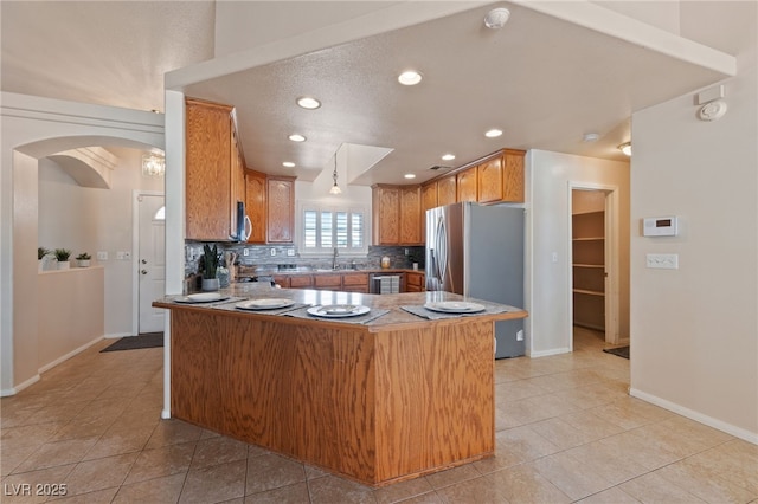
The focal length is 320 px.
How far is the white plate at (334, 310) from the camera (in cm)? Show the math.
Edge pixels: (306, 311), (370, 311)
Physical span ≈ 34.6 cm
Apparent span = 370 − 306 = 64 px
Depth = focal length × physical span ÷ apparent span = 320 × 34.6 ÷ 64 = 173.0 cm
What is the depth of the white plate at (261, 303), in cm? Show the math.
Edge pixels: (235, 305), (295, 303)
Physical span ≈ 35.9 cm
Apparent span = √((295 − 235)² + (305 − 303)²) = 60 px
Depth = focal length × physical span ÷ apparent span = 320 × 35.9 ÷ 60 = 191.5 cm
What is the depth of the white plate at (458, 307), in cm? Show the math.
Edge pixels: (424, 307), (485, 307)
Physical span ≈ 35.0 cm
Apparent span = 485 − 424 = 61 px
Depth = focal length × physical span ÷ apparent span = 320 × 35.0 ÷ 61 = 183.6 cm
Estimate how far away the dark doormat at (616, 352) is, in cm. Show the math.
Edge pixels: (602, 351), (629, 351)
Physical span ≈ 32.0 cm
Apparent span = 629 − 602 = 27 px
Depth = focal length × physical span ÷ apparent span = 320 × 32.0 ÷ 27 = 379.3 cm
